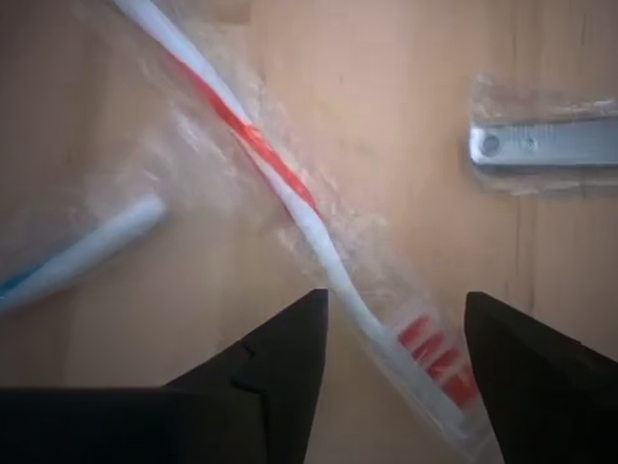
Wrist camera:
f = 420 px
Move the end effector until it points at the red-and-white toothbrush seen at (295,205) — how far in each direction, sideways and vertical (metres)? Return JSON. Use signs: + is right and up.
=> {"right_m": -0.031, "up_m": 0.021}
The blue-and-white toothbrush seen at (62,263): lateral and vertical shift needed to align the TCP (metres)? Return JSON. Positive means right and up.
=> {"right_m": -0.094, "up_m": 0.008}
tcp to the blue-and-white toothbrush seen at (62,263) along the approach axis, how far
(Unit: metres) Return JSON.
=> {"result_m": 0.007}
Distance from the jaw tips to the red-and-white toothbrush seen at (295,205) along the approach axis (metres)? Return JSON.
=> {"result_m": 0.020}
